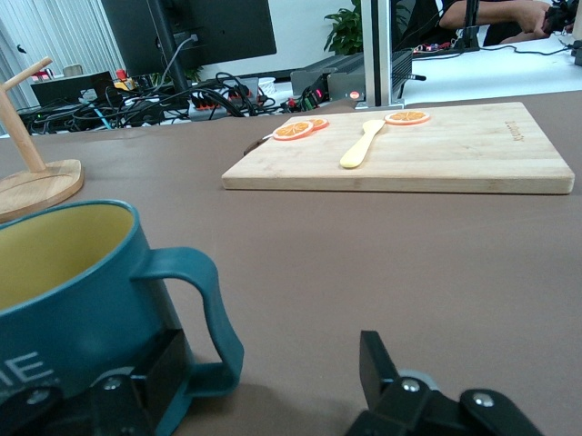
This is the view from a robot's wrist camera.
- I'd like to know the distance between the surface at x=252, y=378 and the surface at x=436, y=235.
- About 6.6in.
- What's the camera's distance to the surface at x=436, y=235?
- About 10.4in.
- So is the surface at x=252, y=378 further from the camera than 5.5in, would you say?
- Yes.
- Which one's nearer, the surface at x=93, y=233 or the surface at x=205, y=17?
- The surface at x=93, y=233.
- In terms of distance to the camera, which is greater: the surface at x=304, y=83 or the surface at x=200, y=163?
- The surface at x=304, y=83.
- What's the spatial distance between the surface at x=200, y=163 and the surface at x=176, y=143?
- About 5.6in.
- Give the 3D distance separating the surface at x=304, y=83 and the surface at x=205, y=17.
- About 12.1in.
